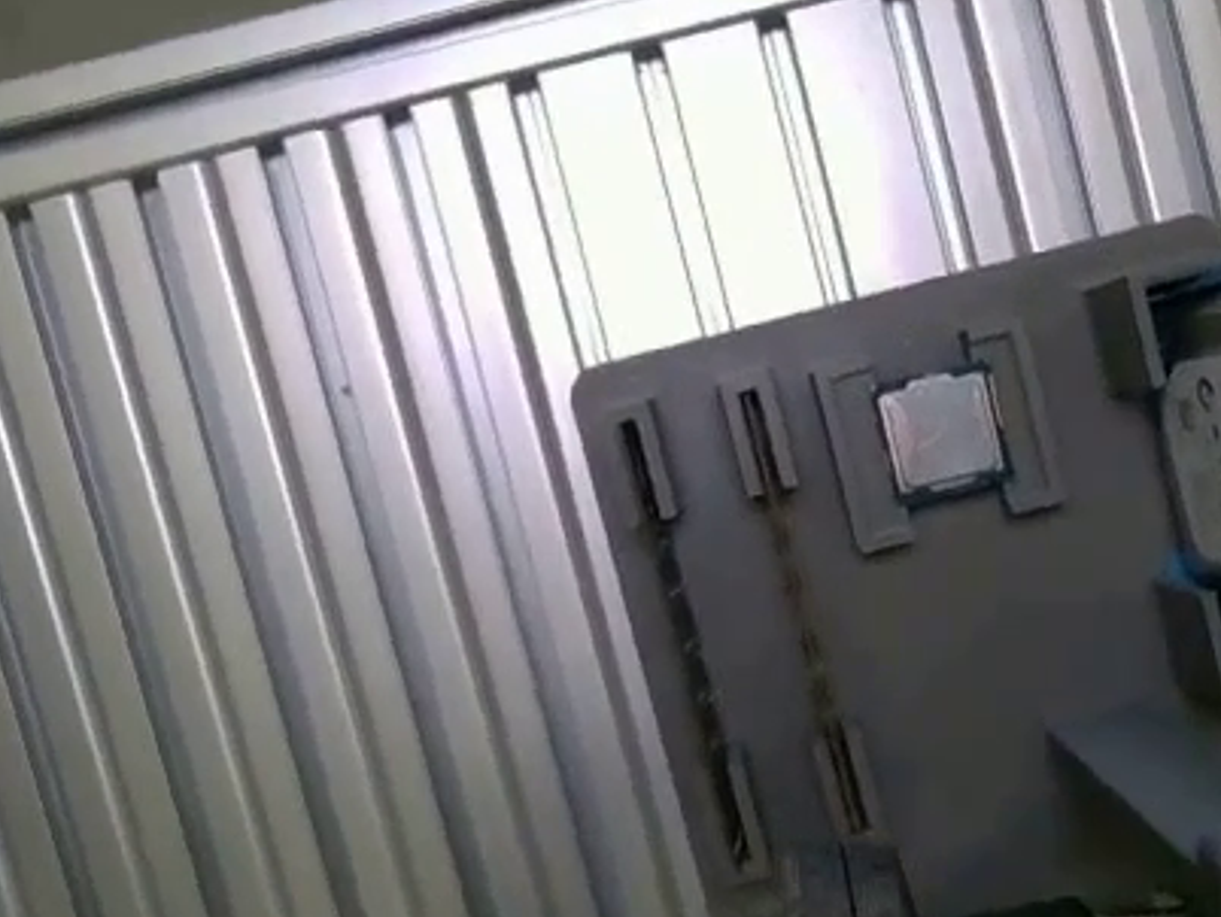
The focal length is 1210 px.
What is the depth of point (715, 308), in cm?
37.1
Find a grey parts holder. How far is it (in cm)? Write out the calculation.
Pixel: (885, 508)
Opposite edges: (650, 684), (1172, 553)
Size in the image = sqrt((1172 - 650)^2 + (684 - 553)^2) = 538 px
True size: about 16.6 cm
Distance = focal length * true size / size in the image = 1210 * 16.6 / 538 = 37.3 cm
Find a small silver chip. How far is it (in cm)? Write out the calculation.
Pixel: (940, 420)
Opposite edges: (929, 378), (956, 490)
Size in the image = sqrt((956 - 929)^2 + (490 - 378)^2) = 115 px
True size: about 3.4 cm
Distance = focal length * true size / size in the image = 1210 * 3.4 / 115 = 35.8 cm
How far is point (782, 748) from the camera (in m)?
0.37
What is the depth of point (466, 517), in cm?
37.2
